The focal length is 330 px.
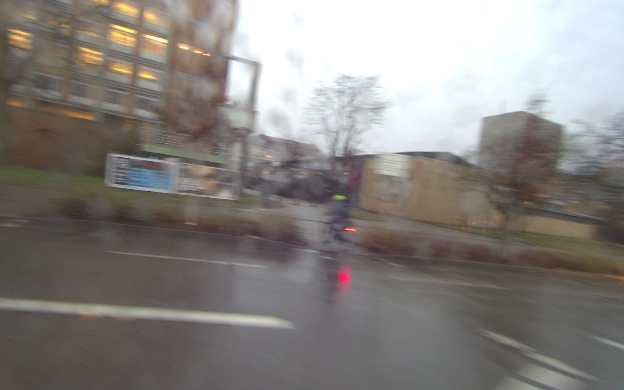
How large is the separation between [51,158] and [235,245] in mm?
27656

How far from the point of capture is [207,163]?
2039 centimetres

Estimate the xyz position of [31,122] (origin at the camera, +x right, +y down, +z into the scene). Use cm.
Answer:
(-2345, -584, 2782)

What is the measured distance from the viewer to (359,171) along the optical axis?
63575 mm

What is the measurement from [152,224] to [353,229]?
20.1 feet

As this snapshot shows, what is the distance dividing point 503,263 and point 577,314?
6.25 m

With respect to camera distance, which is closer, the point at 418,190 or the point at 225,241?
the point at 225,241

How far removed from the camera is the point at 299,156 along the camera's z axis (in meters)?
48.4

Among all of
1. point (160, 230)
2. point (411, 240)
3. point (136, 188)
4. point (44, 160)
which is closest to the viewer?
point (160, 230)

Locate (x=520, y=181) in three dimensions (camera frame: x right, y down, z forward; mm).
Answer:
(8258, -510, 13217)

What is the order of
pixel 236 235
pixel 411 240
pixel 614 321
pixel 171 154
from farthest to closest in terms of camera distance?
1. pixel 171 154
2. pixel 411 240
3. pixel 236 235
4. pixel 614 321

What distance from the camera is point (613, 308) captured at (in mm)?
7507

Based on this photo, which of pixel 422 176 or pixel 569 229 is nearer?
pixel 422 176

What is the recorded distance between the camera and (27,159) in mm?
27889

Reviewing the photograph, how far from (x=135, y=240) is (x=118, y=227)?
5.44 ft

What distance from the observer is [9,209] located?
32.0 ft

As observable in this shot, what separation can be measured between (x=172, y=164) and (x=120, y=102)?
98.8 ft

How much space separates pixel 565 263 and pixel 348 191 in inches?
1271

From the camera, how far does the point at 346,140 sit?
4384cm

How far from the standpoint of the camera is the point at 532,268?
12.2 meters

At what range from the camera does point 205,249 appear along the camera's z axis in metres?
10.2

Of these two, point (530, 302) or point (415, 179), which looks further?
point (415, 179)

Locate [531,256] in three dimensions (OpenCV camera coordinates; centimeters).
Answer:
(889, 238, 1344)
